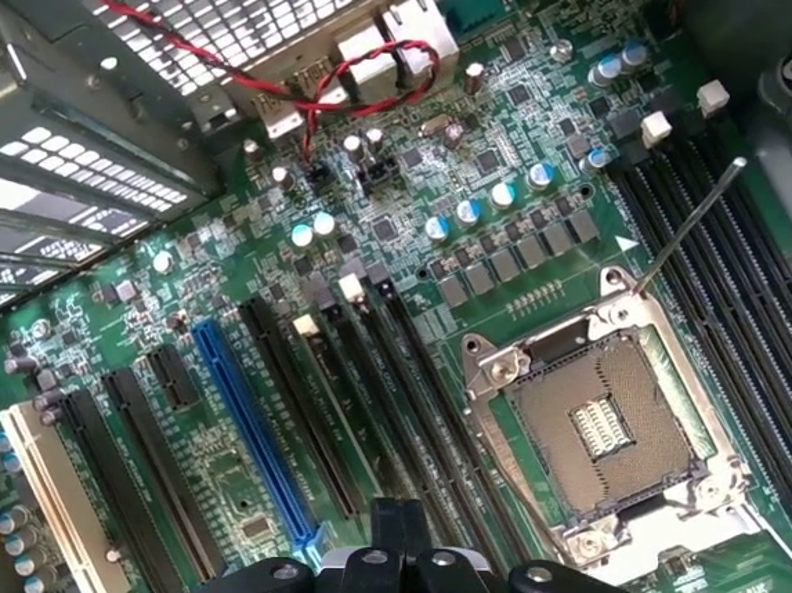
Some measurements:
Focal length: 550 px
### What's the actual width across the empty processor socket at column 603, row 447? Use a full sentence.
A grasp on the empty processor socket at column 603, row 447 requires a jaw opening of about 4.9 cm.

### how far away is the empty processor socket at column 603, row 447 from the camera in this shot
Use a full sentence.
The empty processor socket at column 603, row 447 appears at a camera distance of 20.0 cm.

